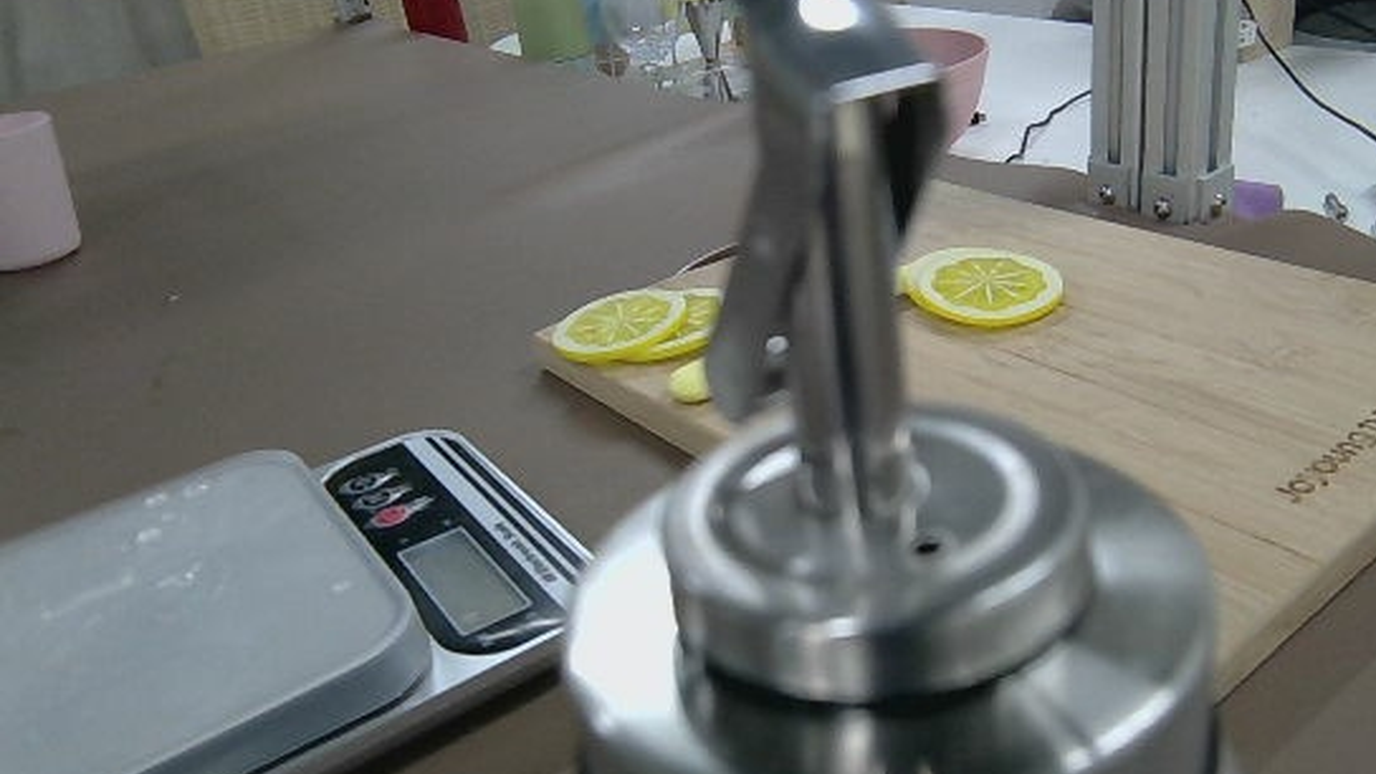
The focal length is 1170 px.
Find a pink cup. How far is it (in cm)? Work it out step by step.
Location: (36, 201)
Edges: (40, 112), (40, 264)
Size in the image = 264 − 112 = 152 px
Actual size ≈ 9.4 cm
Distance from the camera = focal length × actual size ÷ size in the image = 1170 × 9.4 ÷ 152 = 72.4 cm
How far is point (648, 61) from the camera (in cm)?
114.5
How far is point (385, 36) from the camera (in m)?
1.304
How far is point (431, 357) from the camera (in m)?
0.538
